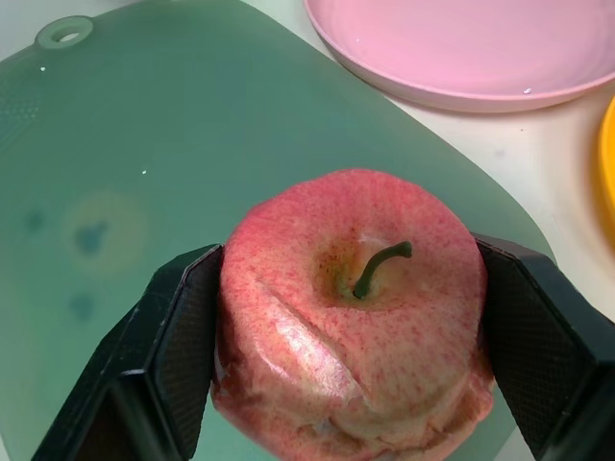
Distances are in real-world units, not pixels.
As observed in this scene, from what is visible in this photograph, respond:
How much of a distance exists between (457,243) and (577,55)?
19.8 centimetres

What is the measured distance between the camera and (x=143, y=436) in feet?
0.197

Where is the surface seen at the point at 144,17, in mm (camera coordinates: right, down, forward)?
(-110, -147, 261)

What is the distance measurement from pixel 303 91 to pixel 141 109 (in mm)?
93

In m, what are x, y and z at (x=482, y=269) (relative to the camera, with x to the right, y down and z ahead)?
(0.039, 0.009, 0.081)

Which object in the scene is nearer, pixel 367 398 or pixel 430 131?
pixel 367 398

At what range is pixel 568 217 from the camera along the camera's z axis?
0.560 ft

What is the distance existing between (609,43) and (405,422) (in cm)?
24.3

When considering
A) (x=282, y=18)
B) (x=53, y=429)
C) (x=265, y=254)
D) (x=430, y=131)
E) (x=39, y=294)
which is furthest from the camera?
(x=282, y=18)

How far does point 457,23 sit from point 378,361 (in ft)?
0.805

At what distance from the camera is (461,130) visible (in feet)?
0.653

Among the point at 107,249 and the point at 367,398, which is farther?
the point at 107,249

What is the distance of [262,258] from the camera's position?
0.079m

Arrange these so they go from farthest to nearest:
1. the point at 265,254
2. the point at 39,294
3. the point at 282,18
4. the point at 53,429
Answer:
the point at 282,18 > the point at 39,294 > the point at 265,254 > the point at 53,429

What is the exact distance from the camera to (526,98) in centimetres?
18.1

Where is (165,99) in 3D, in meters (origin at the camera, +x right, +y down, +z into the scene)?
(-0.079, -0.076, 0.219)

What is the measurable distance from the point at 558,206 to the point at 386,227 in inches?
5.18

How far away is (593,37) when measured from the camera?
0.209 meters

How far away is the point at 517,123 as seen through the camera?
0.651ft

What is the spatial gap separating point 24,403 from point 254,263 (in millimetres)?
133

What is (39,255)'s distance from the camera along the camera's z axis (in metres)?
0.175

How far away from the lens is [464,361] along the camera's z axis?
0.230 ft

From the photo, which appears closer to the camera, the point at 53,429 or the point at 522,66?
the point at 53,429
